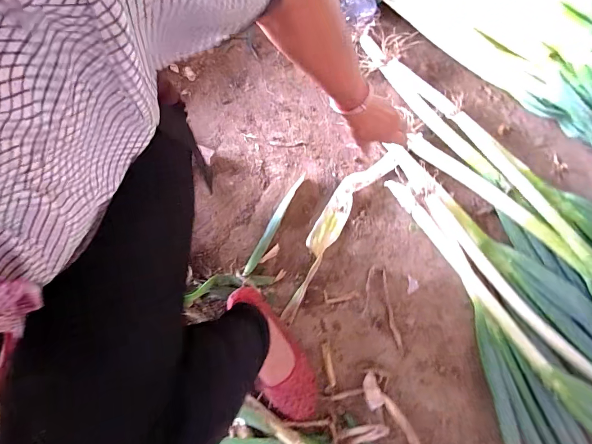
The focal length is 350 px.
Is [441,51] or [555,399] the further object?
[441,51]

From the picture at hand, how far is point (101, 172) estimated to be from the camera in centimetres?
22.8

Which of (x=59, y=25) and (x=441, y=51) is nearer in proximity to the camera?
(x=59, y=25)

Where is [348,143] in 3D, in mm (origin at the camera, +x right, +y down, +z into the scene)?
(104, -157, 707)

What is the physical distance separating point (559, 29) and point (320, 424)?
0.76 m

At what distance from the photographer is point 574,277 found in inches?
25.36

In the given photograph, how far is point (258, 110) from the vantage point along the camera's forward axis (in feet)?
2.36

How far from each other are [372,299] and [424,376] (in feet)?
0.51

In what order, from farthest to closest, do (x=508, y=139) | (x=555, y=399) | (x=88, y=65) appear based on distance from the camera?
(x=508, y=139)
(x=555, y=399)
(x=88, y=65)

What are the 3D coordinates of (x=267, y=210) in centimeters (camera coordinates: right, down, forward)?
(-5.7, -2.4, 68.1)

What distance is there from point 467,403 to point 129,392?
1.834ft

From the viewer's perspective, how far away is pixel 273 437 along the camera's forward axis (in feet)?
1.87

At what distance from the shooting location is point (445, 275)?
0.67 m

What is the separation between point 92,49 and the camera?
143 millimetres

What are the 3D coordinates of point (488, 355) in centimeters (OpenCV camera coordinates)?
(32.7, 22.8, 61.7)

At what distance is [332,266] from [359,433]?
0.923 feet

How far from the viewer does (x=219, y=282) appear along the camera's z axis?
0.64m

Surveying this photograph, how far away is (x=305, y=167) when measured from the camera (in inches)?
27.43

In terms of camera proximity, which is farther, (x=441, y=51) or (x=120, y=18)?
(x=441, y=51)

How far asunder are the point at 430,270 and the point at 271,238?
0.30 metres

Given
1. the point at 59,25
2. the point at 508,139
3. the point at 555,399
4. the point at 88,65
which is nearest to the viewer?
the point at 59,25

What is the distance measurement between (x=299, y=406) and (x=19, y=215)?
52.6cm

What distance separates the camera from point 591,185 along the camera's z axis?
67.9 cm
